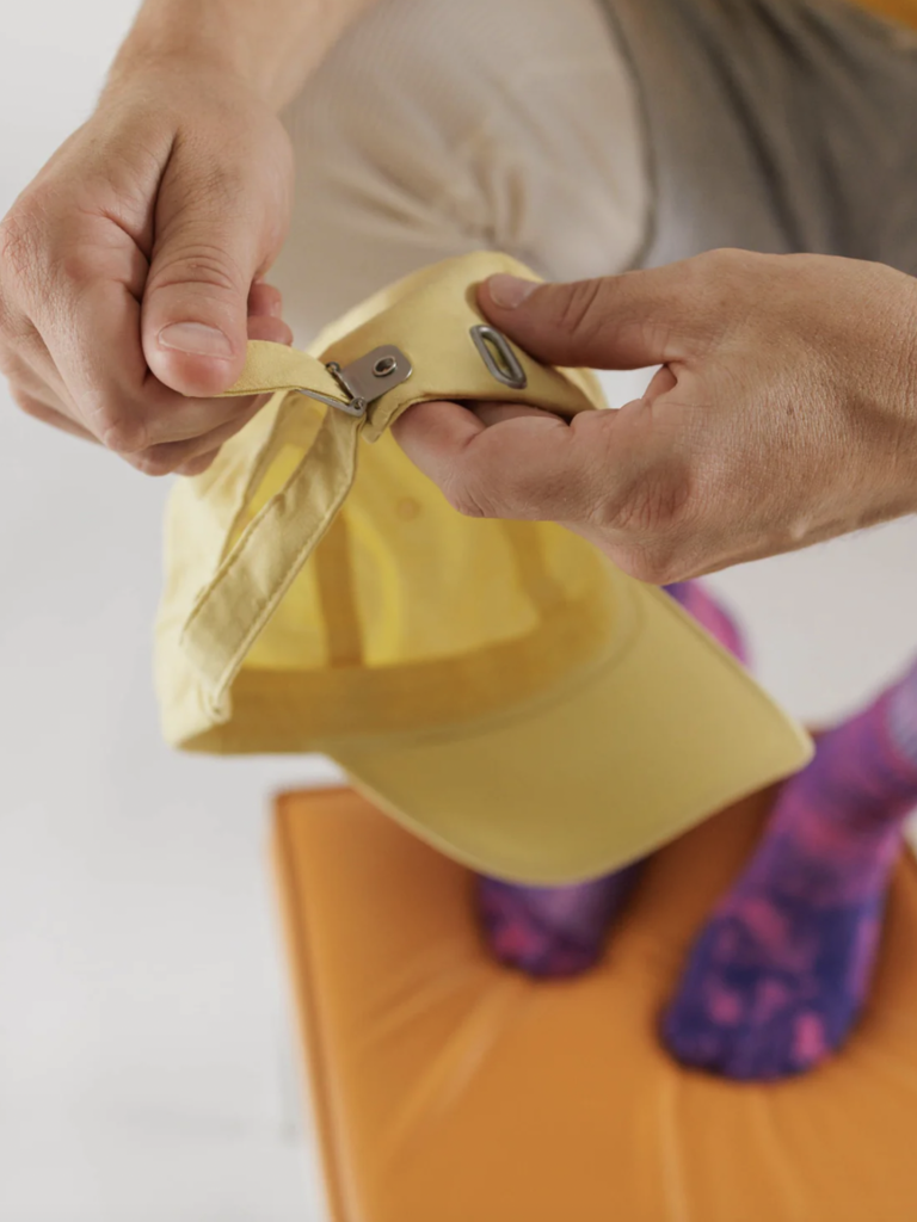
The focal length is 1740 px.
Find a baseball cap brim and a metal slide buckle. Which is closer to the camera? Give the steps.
Baseball cap brim: pixel (590, 758), depth ≈ 64.8 cm
Metal slide buckle: pixel (364, 378), depth ≈ 47.2 cm
Depths: 47.2 < 64.8
Closer: metal slide buckle
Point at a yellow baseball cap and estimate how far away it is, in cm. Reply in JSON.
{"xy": [441, 615], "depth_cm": 61.1}
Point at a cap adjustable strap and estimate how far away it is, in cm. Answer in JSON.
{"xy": [334, 450], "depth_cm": 47.5}
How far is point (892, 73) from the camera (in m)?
0.582
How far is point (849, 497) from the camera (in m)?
0.471
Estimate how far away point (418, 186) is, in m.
0.573
